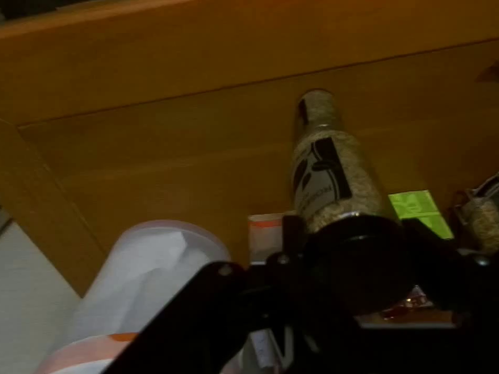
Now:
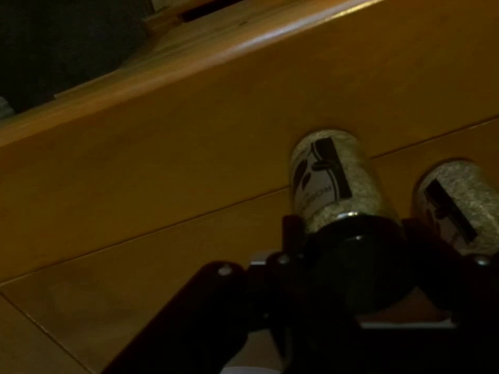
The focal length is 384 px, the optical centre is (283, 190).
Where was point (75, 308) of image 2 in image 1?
[70, 153]
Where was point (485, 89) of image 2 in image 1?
[337, 47]
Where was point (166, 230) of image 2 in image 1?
[137, 106]
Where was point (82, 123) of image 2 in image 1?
[94, 25]
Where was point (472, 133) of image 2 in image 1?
[330, 74]
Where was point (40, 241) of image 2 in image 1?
[55, 100]
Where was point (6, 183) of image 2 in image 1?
[40, 55]
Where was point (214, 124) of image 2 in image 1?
[175, 40]
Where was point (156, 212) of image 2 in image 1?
[132, 92]
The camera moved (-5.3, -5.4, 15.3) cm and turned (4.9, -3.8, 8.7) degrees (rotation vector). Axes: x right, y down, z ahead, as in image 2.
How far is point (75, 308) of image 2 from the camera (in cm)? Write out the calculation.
In image 1: (70, 153)
Lens distortion: small
With the camera's turn undone = (70, 153) rotated by (-4.9, 3.8, -8.7) degrees = (102, 216)
Shift in y = 216 − 308 = -92 px
Pixels from centre = 216 − 190 = 26 px
Depth = (focal length × move down − pixels from centre × move ahead) / shift = (384 × (-5.4) − 26 × 15.3) / (-92) = (-2073.6 − 397.8) / (-92) = -2471.4 / (-92) = 26.9 cm
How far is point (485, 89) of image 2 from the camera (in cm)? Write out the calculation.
In image 1: (337, 47)
Lens distortion: small
With the camera's turn undone = (337, 47) rotated by (-4.9, 3.8, -8.7) degrees = (342, 74)
Shift in x = 342 − 485 = -143 px
Pixels from centre = 342 − 283 = 59 px
Depth = (focal length × move right − pixels from centre × move ahead) / shift = (384 × (-5.3) − 59 × 15.3) / (-143) = (-2035.2 − 902.7) / (-143) = -2937.9 / (-143) = 20.5 cm
